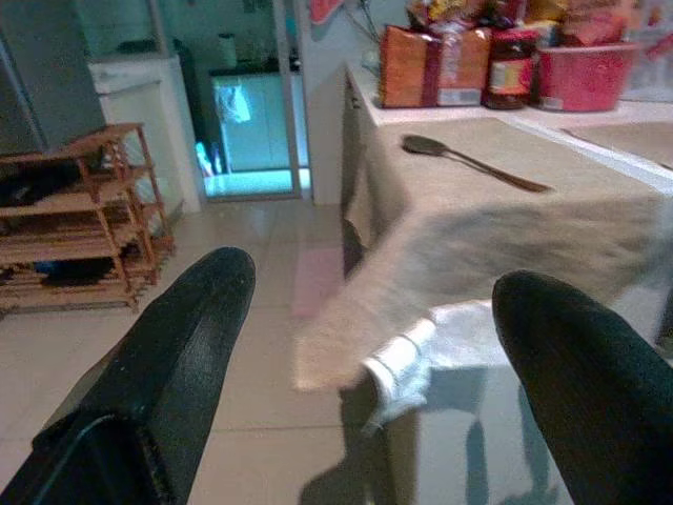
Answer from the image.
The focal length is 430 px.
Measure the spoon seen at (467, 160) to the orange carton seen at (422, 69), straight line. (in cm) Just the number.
32.4
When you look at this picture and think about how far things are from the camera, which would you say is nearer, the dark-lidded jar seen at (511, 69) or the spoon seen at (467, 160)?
spoon
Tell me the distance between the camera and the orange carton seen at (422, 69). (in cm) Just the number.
66.0
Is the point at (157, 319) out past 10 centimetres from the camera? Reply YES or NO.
NO
